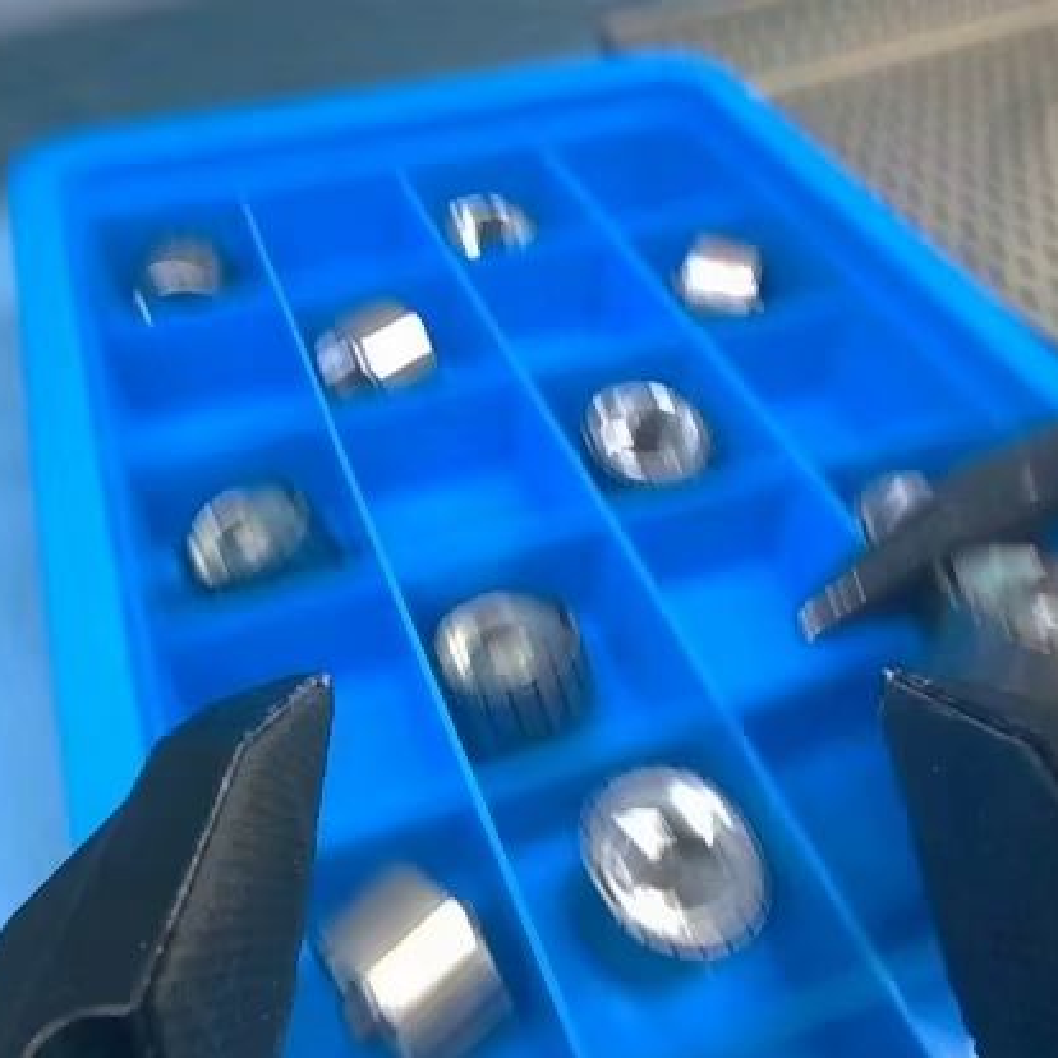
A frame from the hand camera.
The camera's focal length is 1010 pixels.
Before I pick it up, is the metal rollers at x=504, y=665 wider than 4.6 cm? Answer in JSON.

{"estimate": false}

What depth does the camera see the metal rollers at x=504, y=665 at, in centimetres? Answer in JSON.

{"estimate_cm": 21.3}

